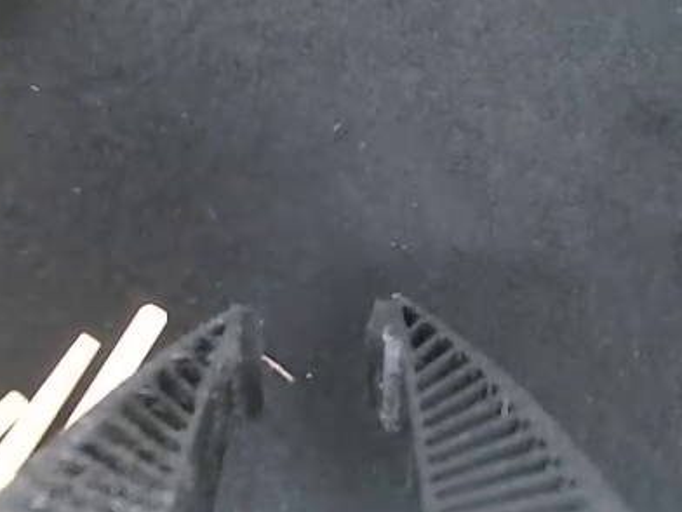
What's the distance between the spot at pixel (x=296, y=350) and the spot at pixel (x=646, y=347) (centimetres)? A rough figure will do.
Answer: 7 centimetres
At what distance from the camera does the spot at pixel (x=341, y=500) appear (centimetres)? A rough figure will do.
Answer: 15 centimetres
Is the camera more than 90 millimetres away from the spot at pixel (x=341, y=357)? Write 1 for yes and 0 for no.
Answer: 1
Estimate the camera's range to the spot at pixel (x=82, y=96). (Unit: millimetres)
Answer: 165 millimetres
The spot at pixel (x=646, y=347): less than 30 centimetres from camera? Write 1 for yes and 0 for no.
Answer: 1
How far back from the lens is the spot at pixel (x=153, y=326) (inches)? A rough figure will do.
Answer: 6 inches
